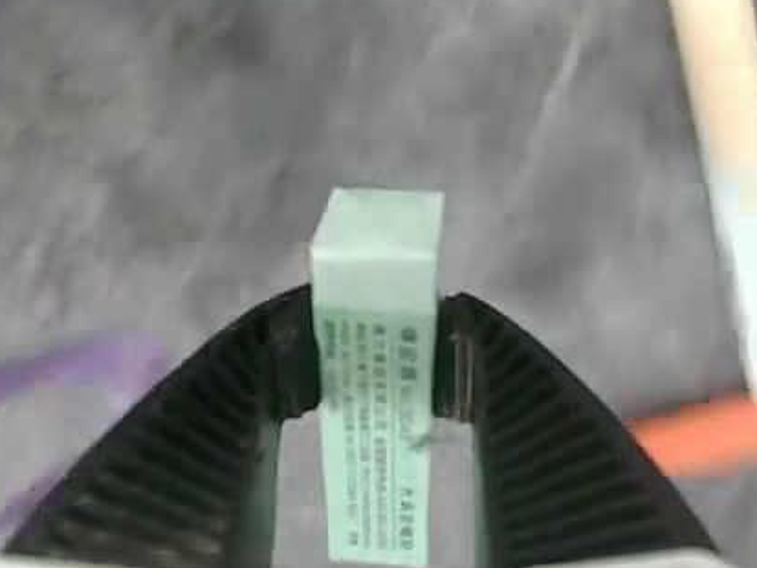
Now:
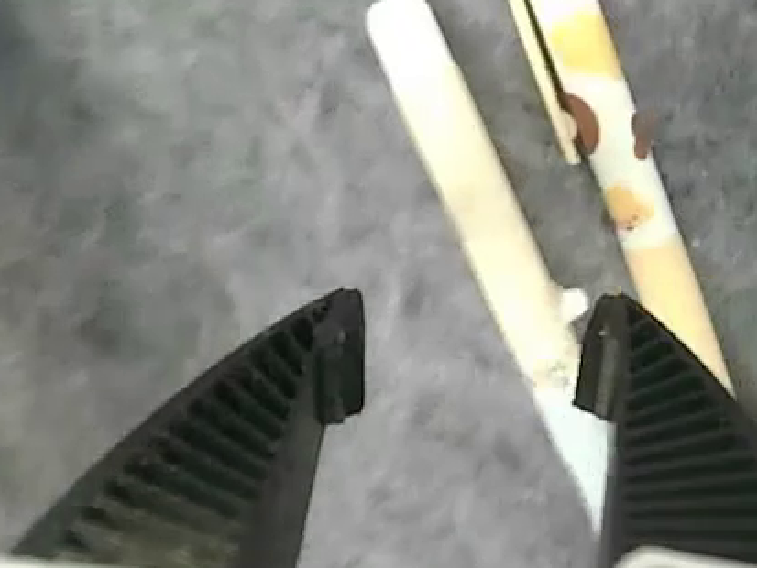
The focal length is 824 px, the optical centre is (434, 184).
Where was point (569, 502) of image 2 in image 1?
[705, 285]
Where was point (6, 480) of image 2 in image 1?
[128, 197]
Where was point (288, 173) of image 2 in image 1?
out of view
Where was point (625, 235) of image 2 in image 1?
out of view
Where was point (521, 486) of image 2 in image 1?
[660, 264]
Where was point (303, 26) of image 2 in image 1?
out of view
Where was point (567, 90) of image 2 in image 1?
out of view
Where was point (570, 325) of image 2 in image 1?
out of view
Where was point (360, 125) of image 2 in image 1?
out of view
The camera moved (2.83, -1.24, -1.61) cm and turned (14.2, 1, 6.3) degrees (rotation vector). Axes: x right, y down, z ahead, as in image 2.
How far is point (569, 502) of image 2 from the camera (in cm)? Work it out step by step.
Same point in image 1: (705, 285)
Lens distortion: small
Without the rotation = (705, 285) rotated by (-14.2, -1, -6.3) degrees = (726, 469)
Disparity in x = 726 - 569 = 157 px
Pixels from centre = 726 - 434 = 292 px
Depth = (focal length * move right - pixels from centre * move ahead) / disparity = (824 * 2.83 - 292 * (-1.61)) / 157 = (2331.92 - (-470.12)) / 157 = 2802.04 / 157 = 17.8 cm
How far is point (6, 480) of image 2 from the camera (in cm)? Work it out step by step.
Same point in image 1: (128, 197)
Lens distortion: small
Without the rotation = (128, 197) rotated by (-14.2, -1, -6.3) degrees = (114, 444)
Disparity in x = 114 - 6 = 108 px
Pixels from centre = 114 - 434 = -320 px
Depth = (focal length * move right - pixels from centre * move ahead) / disparity = (824 * 2.83 - (-320) * (-1.61)) / 108 = (2331.92 - 515.2) / 108 = 1816.72 / 108 = 16.8 cm
